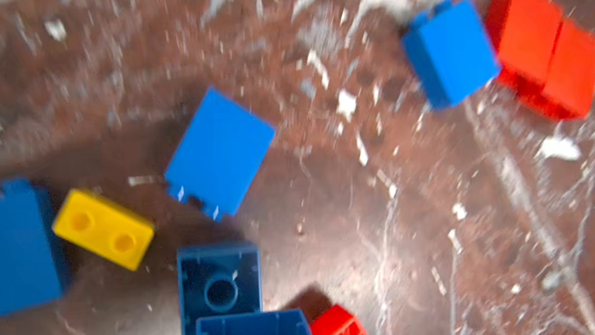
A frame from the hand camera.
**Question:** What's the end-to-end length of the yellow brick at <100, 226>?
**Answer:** I'd put the yellow brick at <100, 226> at 3.3 cm.

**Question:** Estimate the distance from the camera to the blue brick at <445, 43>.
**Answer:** The blue brick at <445, 43> sits about 17.6 cm away.

